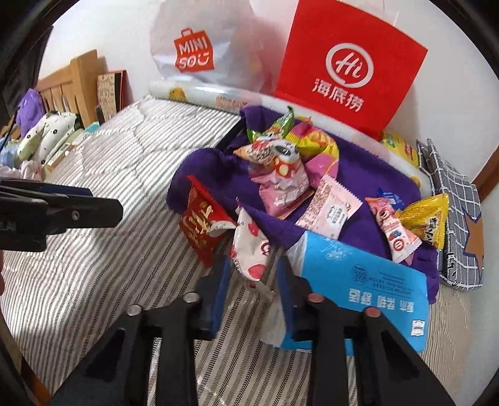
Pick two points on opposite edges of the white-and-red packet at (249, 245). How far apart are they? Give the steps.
True span: about 2.6 cm
Opposite edges: (232, 242), (269, 249)
Span in pixels = sqrt((269 - 232)^2 + (249 - 242)^2) = 38 px
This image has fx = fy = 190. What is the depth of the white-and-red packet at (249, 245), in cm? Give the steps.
Distance from the camera = focal length * true span / span in pixels = 190 * 2.6 / 38 = 13.0 cm
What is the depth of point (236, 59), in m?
0.261
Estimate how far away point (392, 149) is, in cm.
30.6
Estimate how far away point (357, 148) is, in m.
0.277
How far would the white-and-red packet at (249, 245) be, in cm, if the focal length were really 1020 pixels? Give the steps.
Distance from the camera = focal length * true span / span in pixels = 1020 * 2.6 / 38 = 69.8 cm
